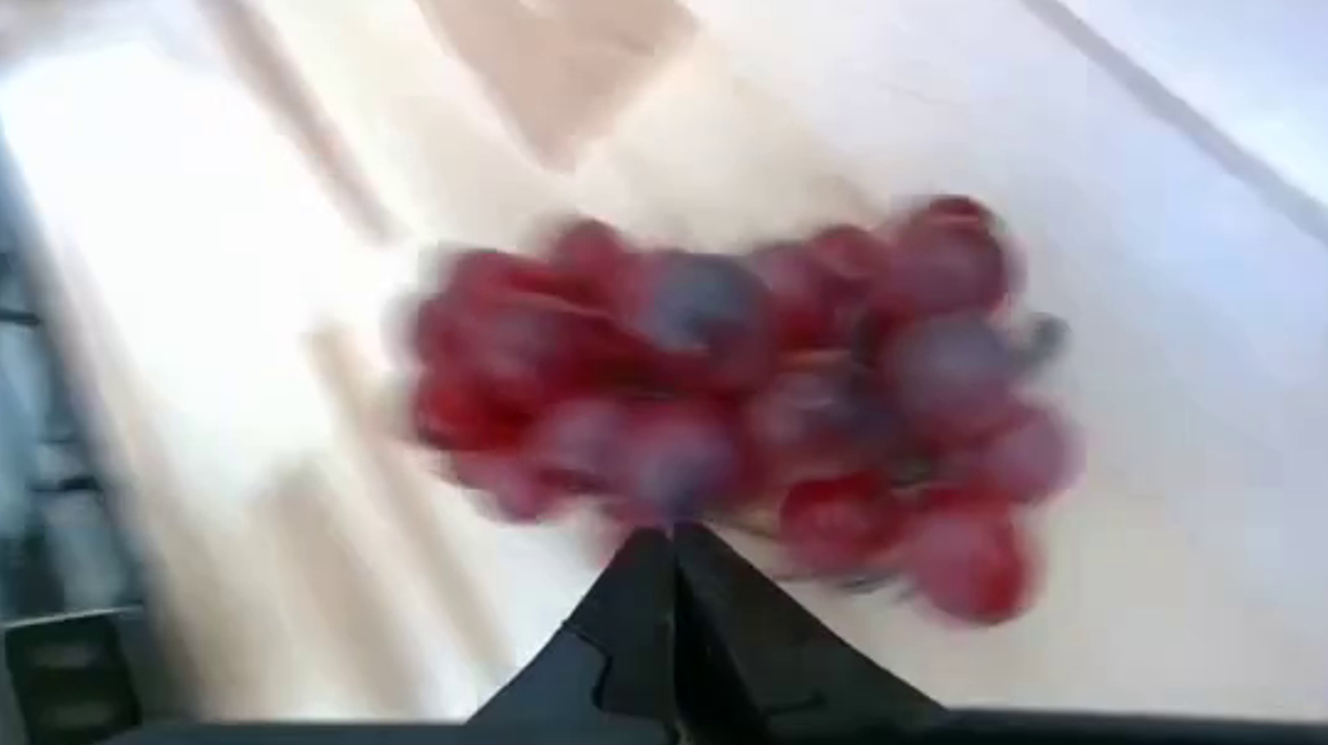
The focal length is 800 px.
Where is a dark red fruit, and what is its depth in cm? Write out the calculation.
Pixel: (965, 559)
Endpoints: (900, 533), (1033, 577)
Apparent span = √((1033 - 900)² + (577 - 533)²) = 140 px
Real span ≈ 1.8 cm
Depth = focal length × real span / apparent span = 800 × 1.8 / 140 = 10.3 cm
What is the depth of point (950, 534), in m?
0.105
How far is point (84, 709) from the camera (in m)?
0.207
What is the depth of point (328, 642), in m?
0.203
